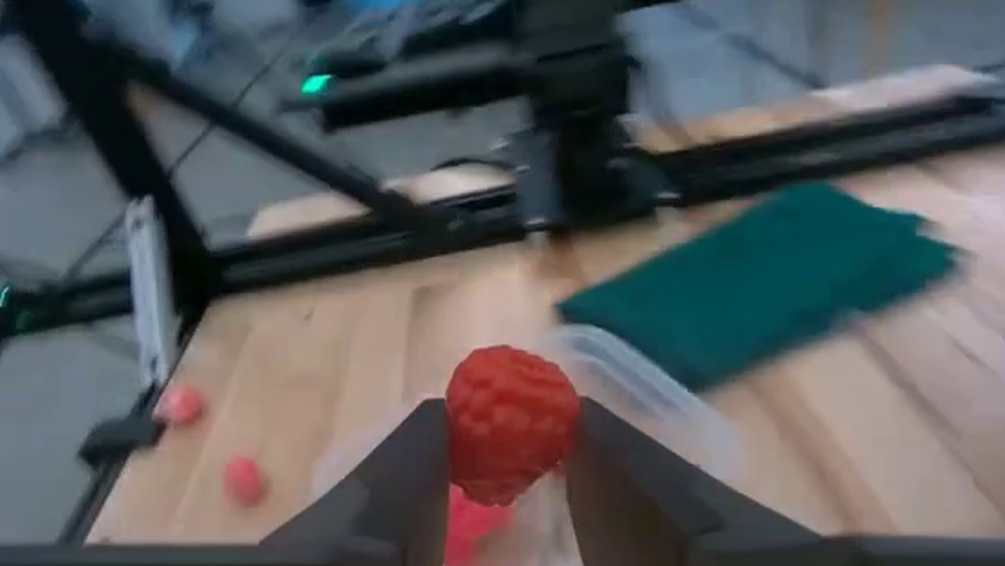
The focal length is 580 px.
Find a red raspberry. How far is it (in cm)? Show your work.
Position in the image: (511, 418)
Edge pixels: (512, 347), (512, 500)
Size in pixels = 500 - 347 = 153 px
Actual size ~ 2.7 cm
Depth = focal length * actual size / size in pixels = 580 * 2.7 / 153 = 10.2 cm
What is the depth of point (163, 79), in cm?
43.6
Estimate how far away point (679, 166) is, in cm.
51.0
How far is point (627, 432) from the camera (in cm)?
8.9
